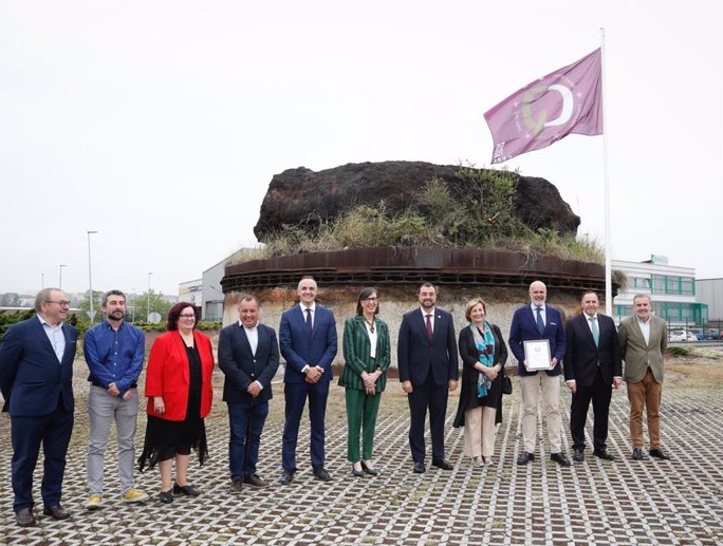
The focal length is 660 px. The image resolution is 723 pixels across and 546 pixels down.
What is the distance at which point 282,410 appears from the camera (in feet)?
30.4

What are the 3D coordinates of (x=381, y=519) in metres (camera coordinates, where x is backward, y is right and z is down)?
(-4.59, 0.14, 1.71)

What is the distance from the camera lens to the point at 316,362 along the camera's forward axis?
6.02 m

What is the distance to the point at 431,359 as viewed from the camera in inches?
247

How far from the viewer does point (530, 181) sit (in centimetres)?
1416

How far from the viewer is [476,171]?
13699 millimetres

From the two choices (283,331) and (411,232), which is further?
(411,232)

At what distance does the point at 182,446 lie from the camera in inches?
204

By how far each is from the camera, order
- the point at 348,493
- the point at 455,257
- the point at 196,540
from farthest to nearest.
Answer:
the point at 455,257 > the point at 348,493 > the point at 196,540

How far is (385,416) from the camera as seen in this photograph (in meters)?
8.70

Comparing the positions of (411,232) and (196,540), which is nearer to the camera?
(196,540)

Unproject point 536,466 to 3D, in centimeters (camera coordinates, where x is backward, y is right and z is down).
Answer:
(-612, 162, 179)

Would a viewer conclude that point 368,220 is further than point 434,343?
Yes

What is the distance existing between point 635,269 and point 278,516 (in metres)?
62.4

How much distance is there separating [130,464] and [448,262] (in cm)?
762

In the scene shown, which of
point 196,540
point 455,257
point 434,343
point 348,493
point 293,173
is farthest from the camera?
point 293,173

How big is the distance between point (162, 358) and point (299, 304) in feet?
4.86

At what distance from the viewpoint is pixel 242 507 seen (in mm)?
4881

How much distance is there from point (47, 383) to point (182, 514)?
4.42 ft

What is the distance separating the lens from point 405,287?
1171 cm

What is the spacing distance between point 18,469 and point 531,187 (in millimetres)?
11667

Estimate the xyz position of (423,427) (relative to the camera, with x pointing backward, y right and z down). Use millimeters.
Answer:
(-6149, 575, 1436)

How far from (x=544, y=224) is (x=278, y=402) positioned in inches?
283
